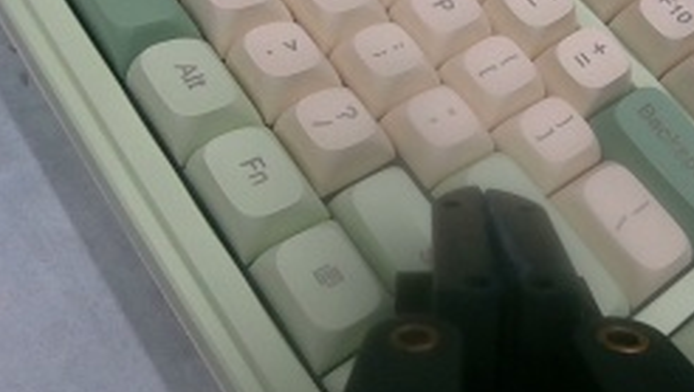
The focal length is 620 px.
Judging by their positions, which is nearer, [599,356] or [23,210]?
[599,356]

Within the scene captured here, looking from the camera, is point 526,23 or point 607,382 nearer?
point 607,382

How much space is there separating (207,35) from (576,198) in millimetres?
81

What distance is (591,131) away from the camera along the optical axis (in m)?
0.122

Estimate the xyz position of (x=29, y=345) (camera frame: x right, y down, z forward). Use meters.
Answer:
(-0.058, 0.028, 0.121)

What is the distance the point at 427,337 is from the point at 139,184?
0.068 m

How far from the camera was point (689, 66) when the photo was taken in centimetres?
13.0

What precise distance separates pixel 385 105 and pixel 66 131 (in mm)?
65

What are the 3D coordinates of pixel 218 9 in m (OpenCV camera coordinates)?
(-0.025, -0.037, 0.129)

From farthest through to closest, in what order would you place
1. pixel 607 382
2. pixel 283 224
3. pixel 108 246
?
pixel 108 246
pixel 283 224
pixel 607 382

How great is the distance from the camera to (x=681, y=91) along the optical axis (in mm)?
132

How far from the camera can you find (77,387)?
4.64 inches

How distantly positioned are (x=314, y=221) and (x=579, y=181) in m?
0.053

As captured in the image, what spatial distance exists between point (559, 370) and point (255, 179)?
0.203 ft

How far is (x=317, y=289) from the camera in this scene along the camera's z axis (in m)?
0.102

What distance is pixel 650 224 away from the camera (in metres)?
0.112

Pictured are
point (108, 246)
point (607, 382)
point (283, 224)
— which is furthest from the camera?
point (108, 246)

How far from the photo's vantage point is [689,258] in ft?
0.369

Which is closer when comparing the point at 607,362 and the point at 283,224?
the point at 607,362

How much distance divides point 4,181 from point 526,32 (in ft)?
0.375

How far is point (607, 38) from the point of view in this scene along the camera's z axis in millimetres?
131

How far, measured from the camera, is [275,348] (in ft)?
0.339

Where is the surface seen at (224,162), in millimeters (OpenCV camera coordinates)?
(-21, -6, 112)
